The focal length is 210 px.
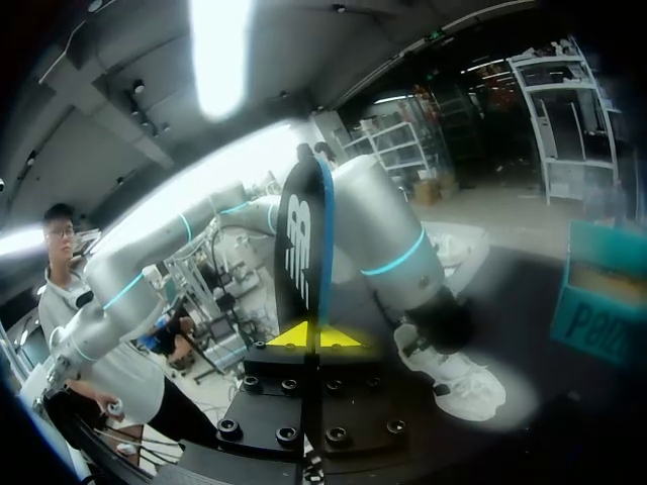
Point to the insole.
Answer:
(304, 244)

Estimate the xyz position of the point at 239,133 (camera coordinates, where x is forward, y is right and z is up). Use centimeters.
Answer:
(397.4, -168.4, 238.3)

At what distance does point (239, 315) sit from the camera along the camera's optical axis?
223.0cm

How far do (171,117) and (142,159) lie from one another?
51.38 inches

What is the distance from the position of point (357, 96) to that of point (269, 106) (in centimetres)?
203.8

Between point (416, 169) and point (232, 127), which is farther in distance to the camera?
point (232, 127)

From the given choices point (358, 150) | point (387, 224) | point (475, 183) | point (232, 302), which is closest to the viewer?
point (387, 224)

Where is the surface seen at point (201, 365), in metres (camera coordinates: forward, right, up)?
(1.923, -1.336, -1.410)

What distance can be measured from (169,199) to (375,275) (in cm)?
474.7

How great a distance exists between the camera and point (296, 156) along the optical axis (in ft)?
14.667

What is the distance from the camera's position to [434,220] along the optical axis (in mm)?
2590

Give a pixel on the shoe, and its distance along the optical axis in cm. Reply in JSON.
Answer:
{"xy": [457, 382], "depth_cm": 25.1}

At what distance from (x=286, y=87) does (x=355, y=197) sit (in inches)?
185.26

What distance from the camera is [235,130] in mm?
3923

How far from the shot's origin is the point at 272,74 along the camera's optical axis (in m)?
2.830

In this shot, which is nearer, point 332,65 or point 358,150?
point 332,65

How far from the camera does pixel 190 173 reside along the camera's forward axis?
3.754 metres

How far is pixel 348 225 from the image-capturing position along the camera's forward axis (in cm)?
22.5

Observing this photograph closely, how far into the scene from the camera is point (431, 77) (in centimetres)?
287.7
